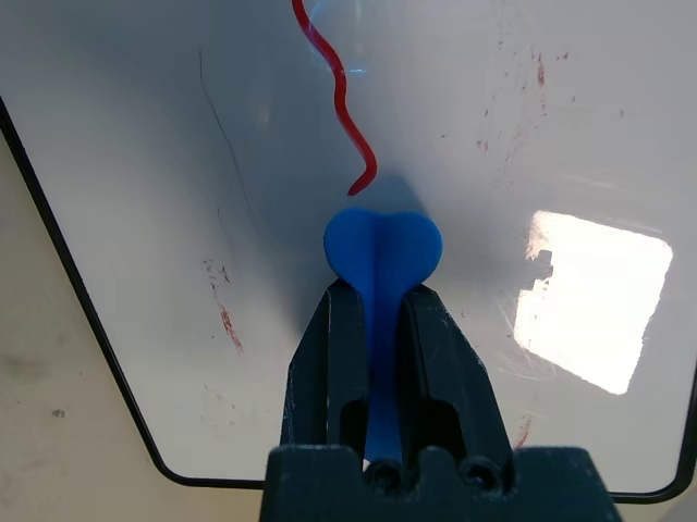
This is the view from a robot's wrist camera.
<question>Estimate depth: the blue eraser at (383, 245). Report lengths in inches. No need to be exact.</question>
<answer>4 in, roughly.</answer>
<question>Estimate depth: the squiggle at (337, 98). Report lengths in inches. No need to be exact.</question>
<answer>4 in, roughly.</answer>
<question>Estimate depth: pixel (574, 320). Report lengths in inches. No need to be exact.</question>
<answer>5 in, roughly.</answer>
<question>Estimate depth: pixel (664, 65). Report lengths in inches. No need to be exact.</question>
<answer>4 in, roughly.</answer>
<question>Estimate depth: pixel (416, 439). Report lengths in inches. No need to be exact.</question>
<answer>3 in, roughly.</answer>
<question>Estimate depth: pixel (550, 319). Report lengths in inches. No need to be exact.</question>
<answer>5 in, roughly.</answer>
